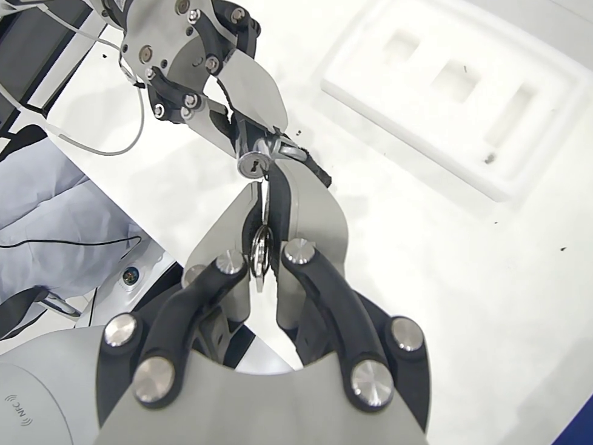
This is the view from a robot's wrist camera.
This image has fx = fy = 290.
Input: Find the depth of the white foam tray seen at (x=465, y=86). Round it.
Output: Approximately 16 in
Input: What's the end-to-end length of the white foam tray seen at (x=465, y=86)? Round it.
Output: Approximately 13 in
